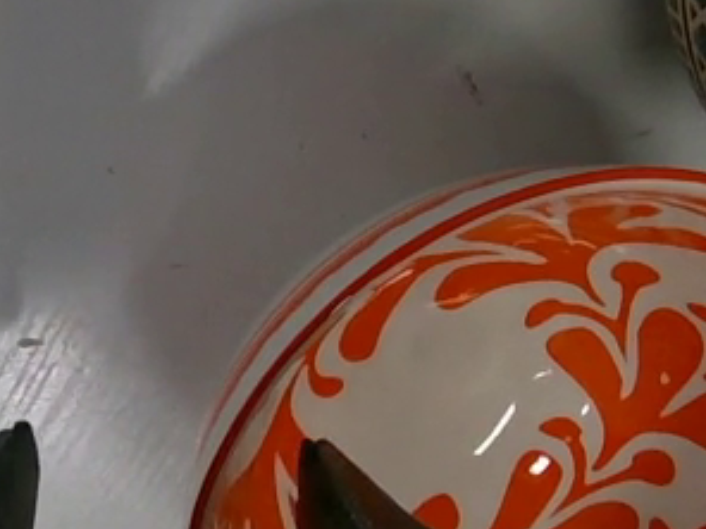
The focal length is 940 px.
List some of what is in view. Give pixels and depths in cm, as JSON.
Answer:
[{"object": "orange-red bowl", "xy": [587, 413], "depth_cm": 19.2}]

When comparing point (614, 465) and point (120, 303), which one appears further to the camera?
point (614, 465)

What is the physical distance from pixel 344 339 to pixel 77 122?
6.1 centimetres

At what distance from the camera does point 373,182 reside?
179mm

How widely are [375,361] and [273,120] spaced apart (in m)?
0.049

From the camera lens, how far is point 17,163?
153 millimetres

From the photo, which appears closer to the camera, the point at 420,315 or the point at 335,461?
the point at 335,461

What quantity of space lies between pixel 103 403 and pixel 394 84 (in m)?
0.080

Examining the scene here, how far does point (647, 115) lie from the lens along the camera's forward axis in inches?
7.68

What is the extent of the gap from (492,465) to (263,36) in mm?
97

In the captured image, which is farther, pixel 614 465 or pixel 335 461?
pixel 614 465

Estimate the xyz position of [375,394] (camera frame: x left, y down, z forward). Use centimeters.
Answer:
(-0.4, 2.5, 18.3)

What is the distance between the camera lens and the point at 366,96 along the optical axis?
0.564 ft

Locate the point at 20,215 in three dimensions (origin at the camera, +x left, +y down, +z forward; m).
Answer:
(0.057, -0.009, 0.156)

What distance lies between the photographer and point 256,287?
0.177m

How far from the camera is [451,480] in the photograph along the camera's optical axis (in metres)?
0.194

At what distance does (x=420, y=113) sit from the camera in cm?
17.7

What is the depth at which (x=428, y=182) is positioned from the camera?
18.3 cm
